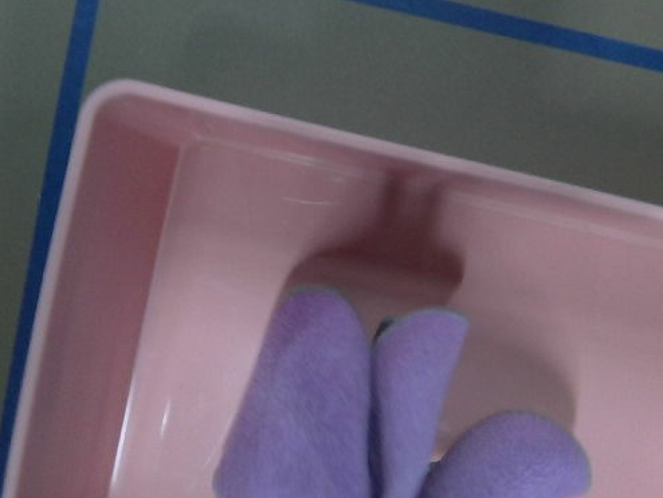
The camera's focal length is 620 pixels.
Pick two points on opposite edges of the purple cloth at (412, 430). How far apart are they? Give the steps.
Physical size ≈ 13.6 cm
Edges: (242, 403), (586, 459)
Apparent size = √((586 - 242)² + (459 - 403)²) = 349 px
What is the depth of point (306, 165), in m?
0.294
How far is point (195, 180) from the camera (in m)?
0.293
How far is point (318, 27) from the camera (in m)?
0.298
